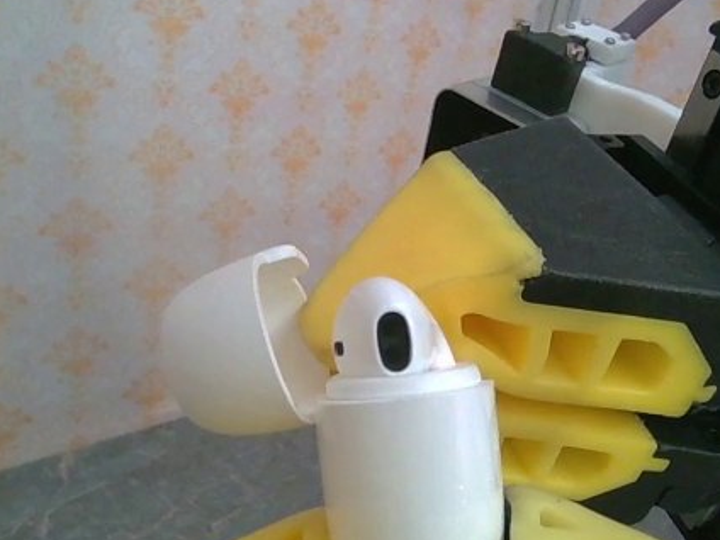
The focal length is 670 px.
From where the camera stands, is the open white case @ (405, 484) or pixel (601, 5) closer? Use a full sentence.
Weighing the open white case @ (405, 484) against pixel (601, 5) for camera distance, the nearer is the open white case @ (405, 484).
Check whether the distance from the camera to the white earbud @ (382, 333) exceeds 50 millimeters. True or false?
True.
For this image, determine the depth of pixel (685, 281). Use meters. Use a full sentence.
From the viewpoint of this photo, pixel (685, 281) is 0.092 meters away.
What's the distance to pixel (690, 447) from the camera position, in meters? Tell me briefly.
Pixel (690, 447) sits 0.113 meters from the camera.
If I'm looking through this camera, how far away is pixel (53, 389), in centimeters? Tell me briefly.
Looking through the camera, pixel (53, 389) is about 63.8 centimeters away.
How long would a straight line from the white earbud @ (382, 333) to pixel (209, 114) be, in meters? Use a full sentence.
A straight line from the white earbud @ (382, 333) to pixel (209, 114) would be 0.590 meters long.
